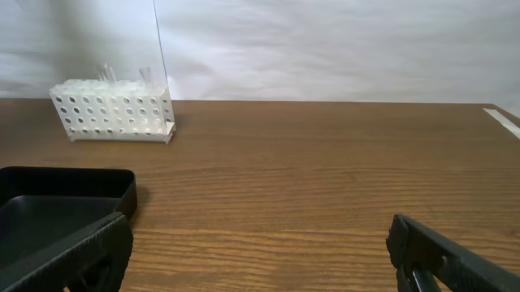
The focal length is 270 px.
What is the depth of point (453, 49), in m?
0.56
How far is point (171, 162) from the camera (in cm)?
42.0
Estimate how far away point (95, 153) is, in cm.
43.6
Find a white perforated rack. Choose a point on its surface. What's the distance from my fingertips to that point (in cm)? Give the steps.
Where the fingertips would meet: at (261, 227), depth ≈ 9.8 cm
White perforated rack: at (118, 110), depth ≈ 43.9 cm
Forward = object depth - fingertip depth = 43.9 - 9.8 = 34.1 cm
Right of the fingertips ≈ -23.7 cm
Down from the fingertips ≈ -9.2 cm
Straight-line distance = √(forward² + right² + down²) = √(34.1² + (-23.7)² + (-9.2)²) = 42.5 cm
